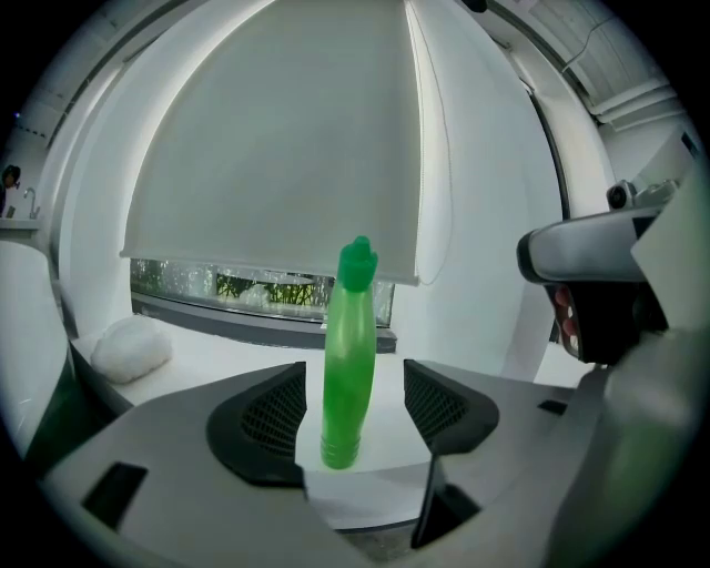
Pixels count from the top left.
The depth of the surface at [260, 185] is 25.8 cm.
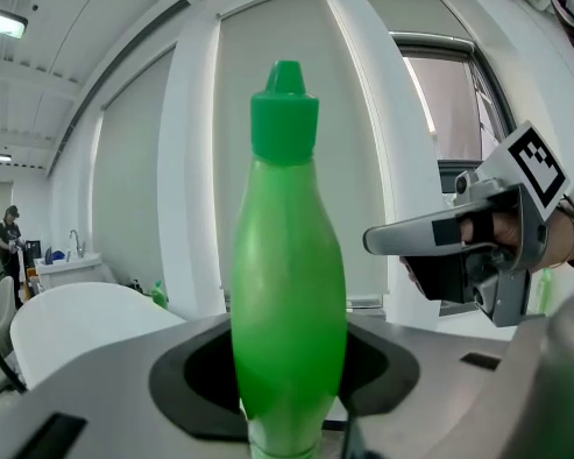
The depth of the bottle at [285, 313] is 6.5 cm.
